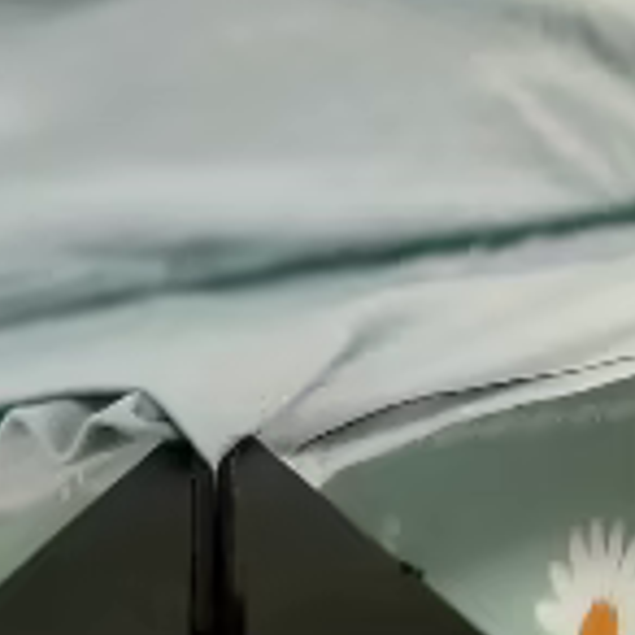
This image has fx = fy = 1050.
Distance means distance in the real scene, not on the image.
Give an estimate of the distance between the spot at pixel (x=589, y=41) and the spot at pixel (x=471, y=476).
0.225 m

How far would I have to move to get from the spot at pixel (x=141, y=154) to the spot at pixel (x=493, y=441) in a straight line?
0.222 m

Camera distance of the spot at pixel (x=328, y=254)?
0.422 m

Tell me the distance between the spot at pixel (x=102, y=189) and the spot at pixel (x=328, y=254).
0.110 m

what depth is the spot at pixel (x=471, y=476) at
0.474 m

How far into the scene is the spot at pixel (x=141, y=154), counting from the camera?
0.358 m

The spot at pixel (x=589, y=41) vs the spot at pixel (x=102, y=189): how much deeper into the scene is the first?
0.183 m

